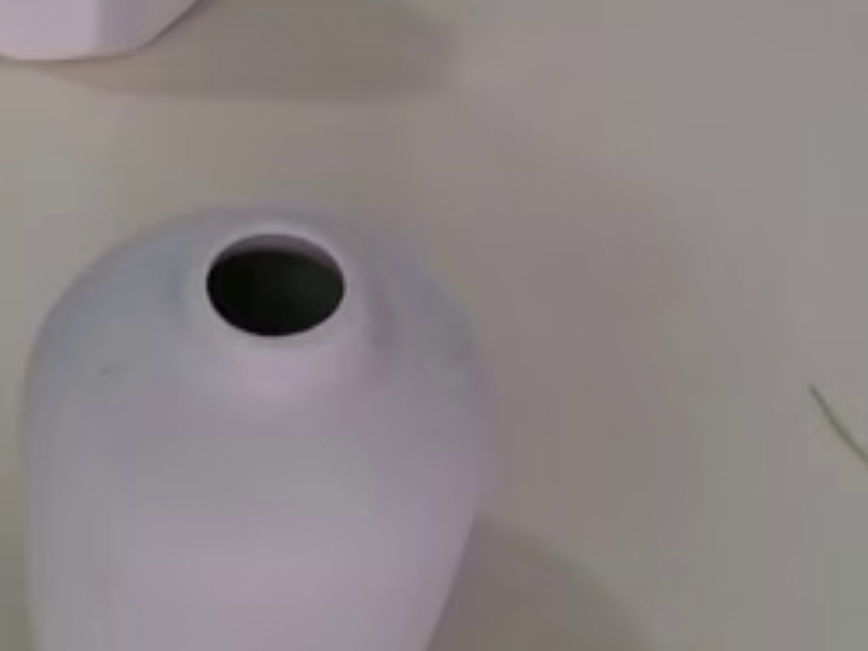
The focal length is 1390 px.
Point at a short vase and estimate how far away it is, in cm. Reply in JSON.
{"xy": [260, 491], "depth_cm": 18.0}
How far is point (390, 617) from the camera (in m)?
0.19
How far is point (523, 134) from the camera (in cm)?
35.2
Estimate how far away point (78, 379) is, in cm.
18.4
